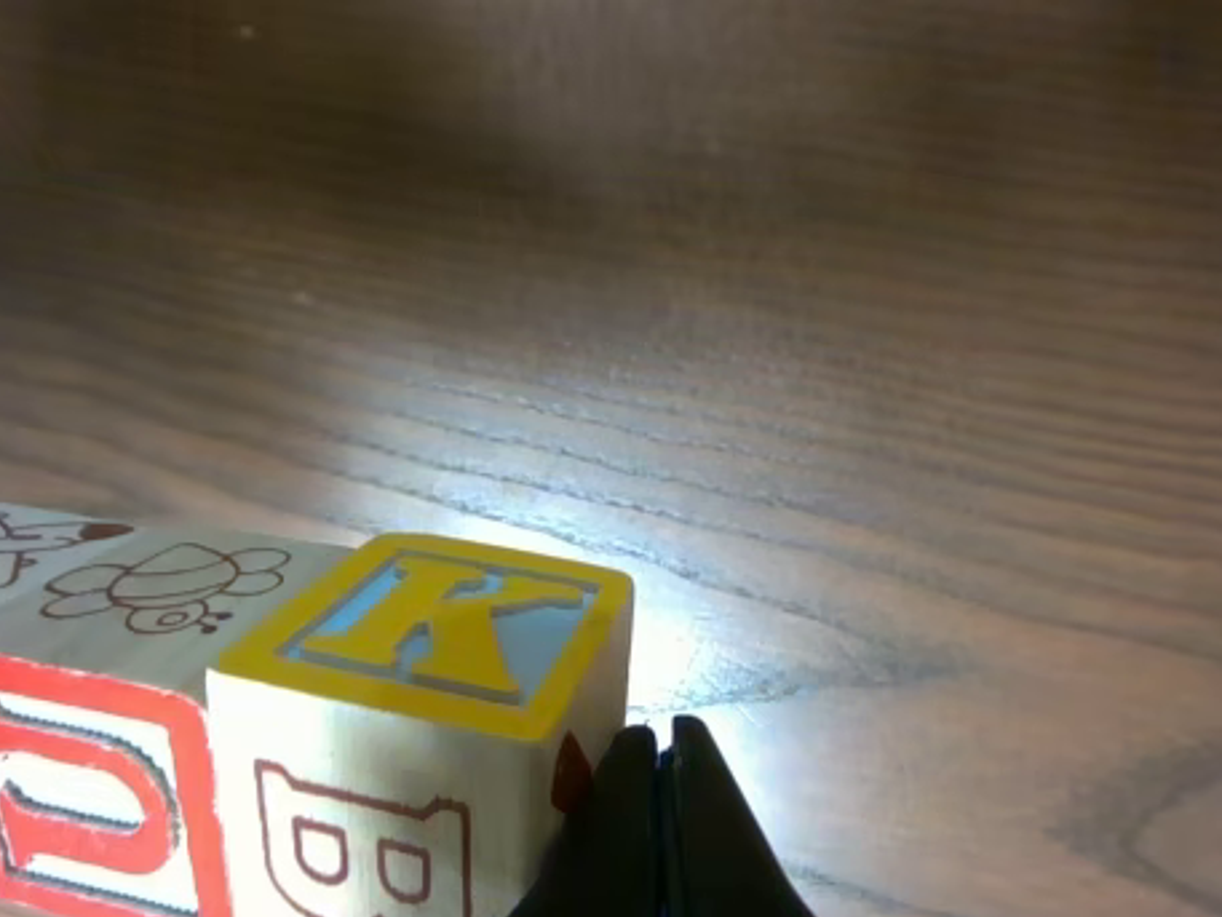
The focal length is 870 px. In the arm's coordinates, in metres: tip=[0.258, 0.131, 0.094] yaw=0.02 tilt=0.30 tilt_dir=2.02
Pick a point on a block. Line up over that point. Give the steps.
Block: at (437, 672)
Spot straight below the gripper: (702, 558)
Error right in the image ≈ -0.018 m
Error up in the image ≈ 0.019 m (as if seen from straight overhead; perspective puts the point's pixel below the landing spot)
Image right, in the arm's axes = (cos(yaw), sin(yaw)) = (cos(0.02), sin(0.02)) = (1.000, 0.020)
Image up, in the arm's axes = (-sin(yaw), cos(yaw)) = (-0.020, 1.000)
Move = error right * image right + error up * image up = -0.018 * (1.000, 0.020) + 0.019 * (-0.020, 1.000) = (-0.018, 0.019) m
Goal = tip + move = (0.258, 0.131) + (-0.018, 0.019) = (0.240, 0.150) m
Distance to move = sqrt((-0.018)^2 + 0.019^2) = 0.026 m
Lined up before moving (within 0.02 m)? 0.026 >= 0.02, so no
